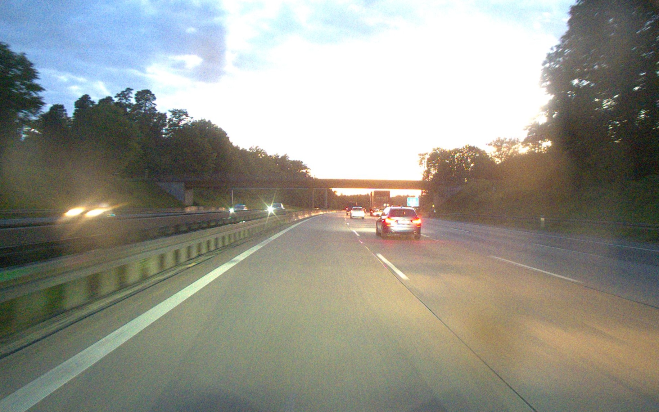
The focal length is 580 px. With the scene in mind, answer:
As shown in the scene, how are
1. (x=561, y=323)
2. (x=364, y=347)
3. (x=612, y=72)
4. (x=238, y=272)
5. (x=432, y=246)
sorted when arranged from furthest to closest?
(x=612, y=72)
(x=432, y=246)
(x=238, y=272)
(x=561, y=323)
(x=364, y=347)

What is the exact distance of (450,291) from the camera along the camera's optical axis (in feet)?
33.9

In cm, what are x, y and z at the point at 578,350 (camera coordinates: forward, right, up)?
(624, 267, -148)

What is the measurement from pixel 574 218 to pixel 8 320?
128 ft

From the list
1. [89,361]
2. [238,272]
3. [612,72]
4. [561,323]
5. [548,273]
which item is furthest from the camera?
[612,72]

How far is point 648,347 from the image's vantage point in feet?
20.9

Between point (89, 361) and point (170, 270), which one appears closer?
point (89, 361)

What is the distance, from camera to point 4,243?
20.9ft

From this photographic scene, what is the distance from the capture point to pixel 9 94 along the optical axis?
5565cm

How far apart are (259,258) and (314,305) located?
287 inches

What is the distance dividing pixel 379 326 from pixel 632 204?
38468 mm

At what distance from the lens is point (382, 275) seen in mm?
12496

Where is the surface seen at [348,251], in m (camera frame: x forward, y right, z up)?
(18.55, 0.62, -1.39)

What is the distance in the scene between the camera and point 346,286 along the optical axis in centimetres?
1073

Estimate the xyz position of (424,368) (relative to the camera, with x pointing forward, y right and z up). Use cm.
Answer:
(546, 89, -145)

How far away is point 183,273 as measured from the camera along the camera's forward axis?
40.7 ft

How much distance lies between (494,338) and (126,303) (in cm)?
524

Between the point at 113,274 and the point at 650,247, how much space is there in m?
21.8

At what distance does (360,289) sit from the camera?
10310 millimetres

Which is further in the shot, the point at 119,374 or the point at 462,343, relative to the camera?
the point at 462,343

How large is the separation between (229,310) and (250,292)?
5.60ft

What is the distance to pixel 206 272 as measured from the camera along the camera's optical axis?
40.9 feet

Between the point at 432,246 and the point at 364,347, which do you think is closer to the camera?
the point at 364,347
